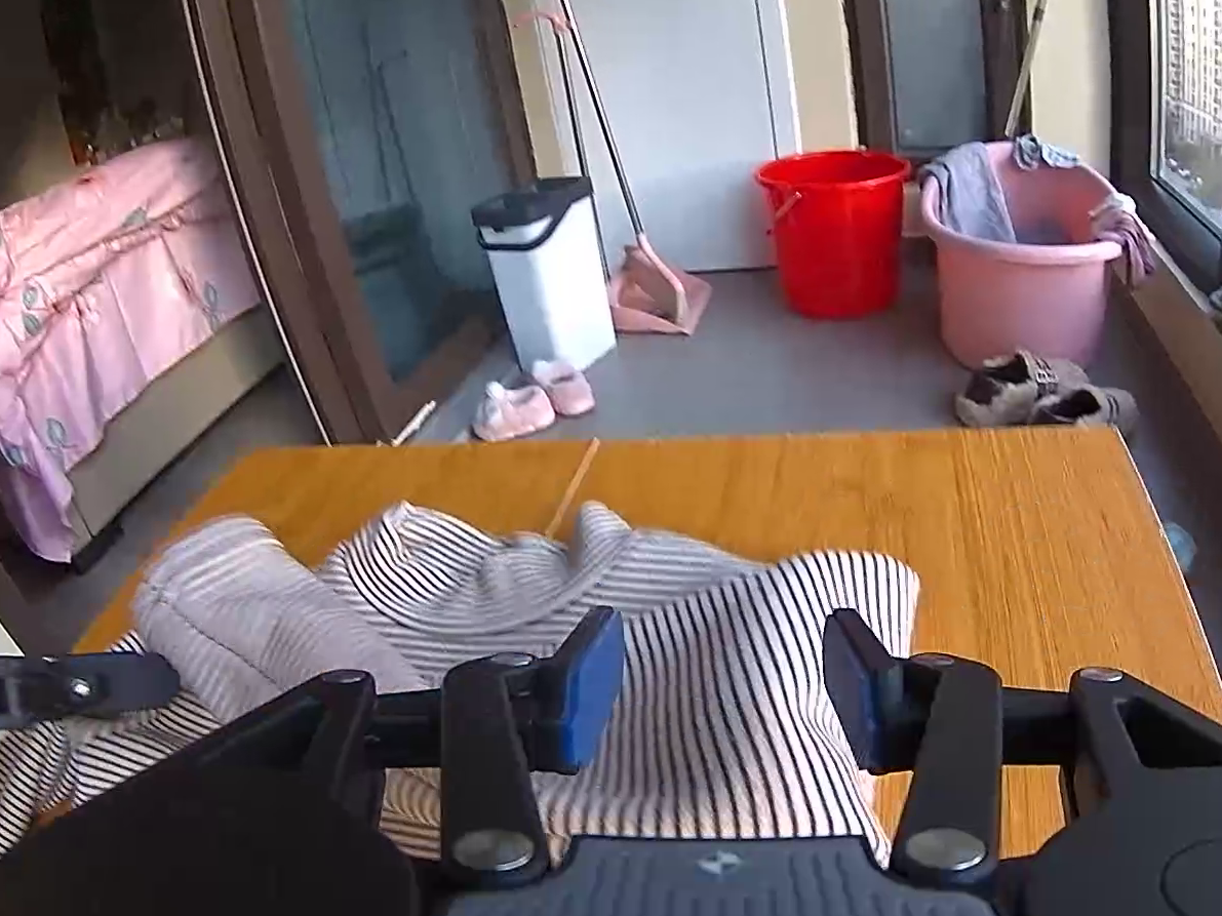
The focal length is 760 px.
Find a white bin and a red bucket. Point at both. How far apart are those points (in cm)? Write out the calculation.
White bin: pixel (547, 273), depth ≈ 146.3 cm
Red bucket: pixel (835, 226), depth ≈ 153.5 cm
Gap in the image plane ≈ 59.4 cm
Depth gap = 153.5 - 146.3 = 7.2 cm
Distance = √(gap in the image plane² + depth gap²) = √(59.4² + 7.2²) = 59.8 cm
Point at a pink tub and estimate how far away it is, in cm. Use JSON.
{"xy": [1019, 273], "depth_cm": 122.9}
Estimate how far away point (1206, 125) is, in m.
1.205
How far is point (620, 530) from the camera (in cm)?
29.4
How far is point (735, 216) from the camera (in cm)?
188.3
